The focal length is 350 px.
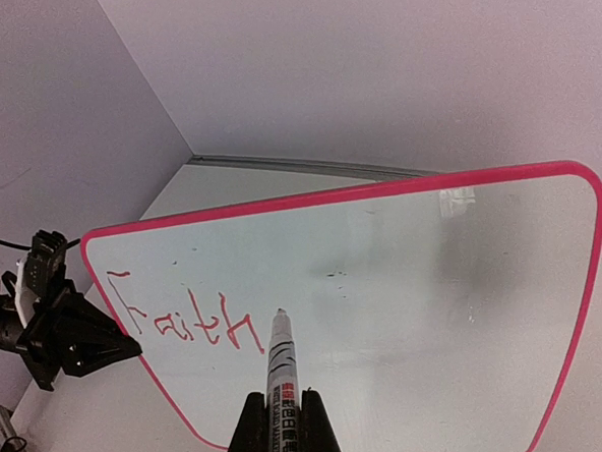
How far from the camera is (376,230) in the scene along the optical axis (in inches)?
6.73

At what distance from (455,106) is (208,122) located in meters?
0.497

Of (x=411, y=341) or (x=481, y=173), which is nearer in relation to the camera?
(x=481, y=173)

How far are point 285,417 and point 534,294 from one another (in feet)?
0.520

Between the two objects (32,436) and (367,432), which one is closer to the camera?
(367,432)

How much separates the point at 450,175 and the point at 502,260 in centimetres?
5.4

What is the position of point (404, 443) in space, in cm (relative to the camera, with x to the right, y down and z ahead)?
(8.9, 18.3, 24.9)

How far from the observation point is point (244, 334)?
0.230 metres

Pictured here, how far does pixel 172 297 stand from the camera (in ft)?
0.764

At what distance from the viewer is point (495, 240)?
15.6cm

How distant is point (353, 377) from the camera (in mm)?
223

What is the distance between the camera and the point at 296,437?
7.0 centimetres

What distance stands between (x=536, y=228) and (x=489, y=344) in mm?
79

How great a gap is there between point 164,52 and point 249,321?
595 millimetres

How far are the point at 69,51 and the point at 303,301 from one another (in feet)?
2.178

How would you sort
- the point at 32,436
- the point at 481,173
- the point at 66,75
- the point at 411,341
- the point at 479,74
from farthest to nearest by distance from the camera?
the point at 66,75, the point at 32,436, the point at 479,74, the point at 411,341, the point at 481,173

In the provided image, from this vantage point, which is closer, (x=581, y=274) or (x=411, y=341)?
(x=581, y=274)

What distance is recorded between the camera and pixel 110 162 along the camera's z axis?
649mm

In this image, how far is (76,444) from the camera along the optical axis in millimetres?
393

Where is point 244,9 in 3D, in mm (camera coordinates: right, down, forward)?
(-82, -327, 456)

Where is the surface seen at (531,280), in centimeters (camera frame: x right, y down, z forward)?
(12.4, 2.9, 16.0)

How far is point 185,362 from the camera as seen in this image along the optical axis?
0.878ft

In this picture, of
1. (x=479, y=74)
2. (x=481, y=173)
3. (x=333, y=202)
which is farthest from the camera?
(x=479, y=74)
